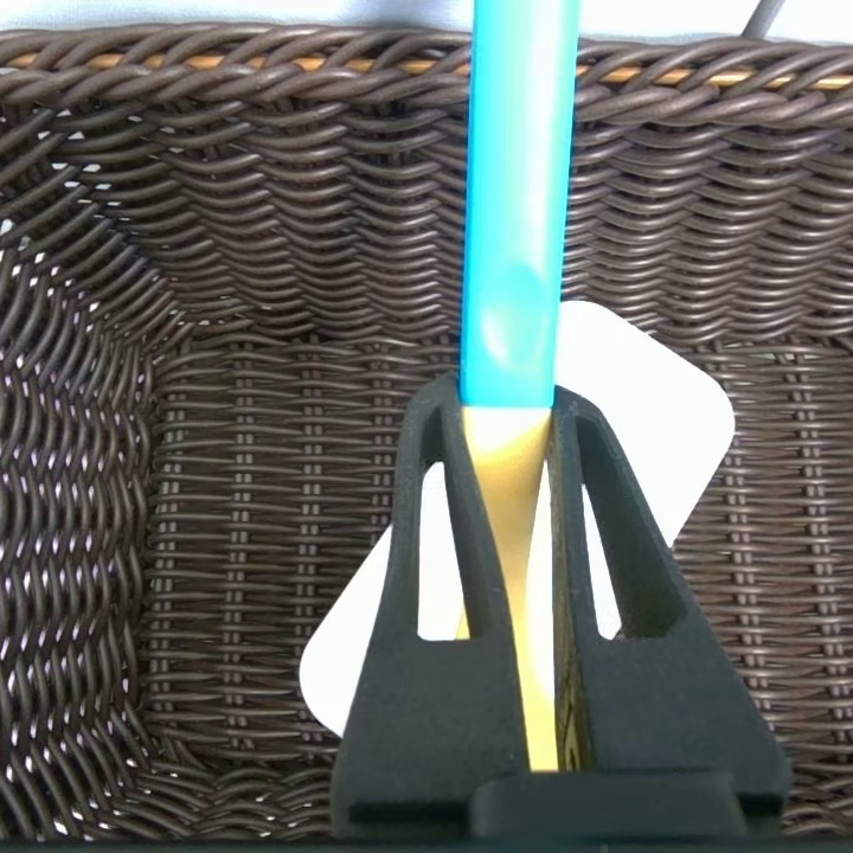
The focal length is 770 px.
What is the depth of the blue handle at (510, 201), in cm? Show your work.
Real span ≈ 1.4 cm
Endpoints: (465, 199), (565, 205)
Apparent span = √((565 - 465)² + (205 - 199)²) = 100 px
Distance = focal length · real span / apparent span = 770 · 1.4 / 100 = 10.8 cm
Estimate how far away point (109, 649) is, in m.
0.213
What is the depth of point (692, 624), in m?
0.086
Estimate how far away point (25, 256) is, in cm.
18.2
